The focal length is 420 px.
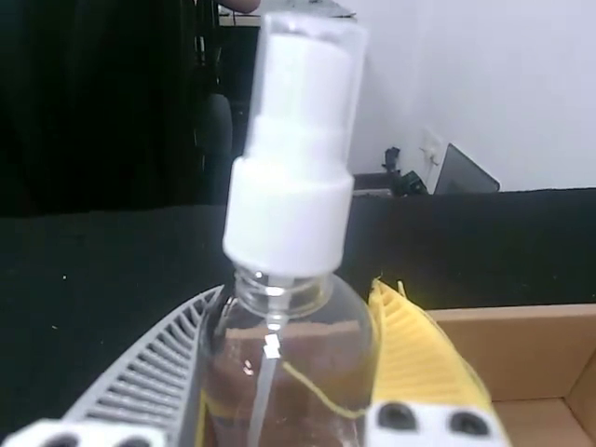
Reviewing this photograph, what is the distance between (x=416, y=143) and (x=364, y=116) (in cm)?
23.2

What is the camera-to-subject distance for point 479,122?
117.8 centimetres

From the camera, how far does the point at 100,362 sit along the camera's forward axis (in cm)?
20.6

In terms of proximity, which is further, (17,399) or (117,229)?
(117,229)

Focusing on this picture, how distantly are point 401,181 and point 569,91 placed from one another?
0.908 m

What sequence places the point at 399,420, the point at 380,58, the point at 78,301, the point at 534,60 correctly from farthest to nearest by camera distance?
the point at 380,58, the point at 534,60, the point at 78,301, the point at 399,420

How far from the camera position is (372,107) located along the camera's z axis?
1.664 meters

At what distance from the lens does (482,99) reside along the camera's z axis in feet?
3.771

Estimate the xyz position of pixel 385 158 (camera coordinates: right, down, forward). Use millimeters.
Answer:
(406, -247, 1757)

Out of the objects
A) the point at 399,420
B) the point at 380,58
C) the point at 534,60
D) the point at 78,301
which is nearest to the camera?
the point at 399,420

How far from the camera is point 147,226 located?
303mm

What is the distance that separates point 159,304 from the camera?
240 millimetres

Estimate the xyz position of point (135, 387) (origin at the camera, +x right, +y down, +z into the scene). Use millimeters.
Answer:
(-30, 34, 85)

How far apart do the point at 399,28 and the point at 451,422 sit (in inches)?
63.75

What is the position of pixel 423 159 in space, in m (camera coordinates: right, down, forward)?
(0.508, -0.219, 1.583)

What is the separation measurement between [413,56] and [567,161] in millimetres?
811

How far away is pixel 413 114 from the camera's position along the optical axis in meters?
1.623

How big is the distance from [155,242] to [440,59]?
1.327 m

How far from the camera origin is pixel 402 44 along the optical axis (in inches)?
59.46

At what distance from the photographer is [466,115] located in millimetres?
1242

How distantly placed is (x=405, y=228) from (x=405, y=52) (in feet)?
4.585

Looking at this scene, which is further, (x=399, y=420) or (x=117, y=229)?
(x=117, y=229)

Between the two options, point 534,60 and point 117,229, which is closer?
point 117,229
